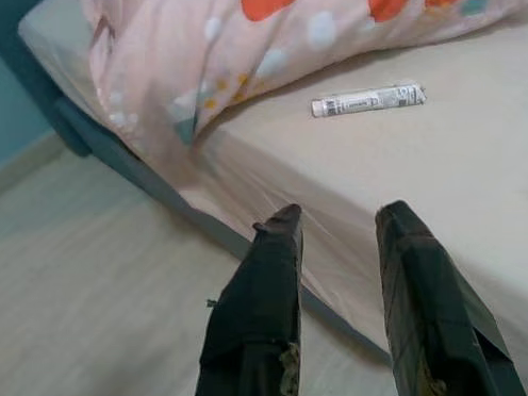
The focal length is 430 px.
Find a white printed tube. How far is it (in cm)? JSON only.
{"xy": [406, 94], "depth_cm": 52.5}
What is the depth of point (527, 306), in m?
0.375
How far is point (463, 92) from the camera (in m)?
0.529
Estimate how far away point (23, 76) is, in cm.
92.5
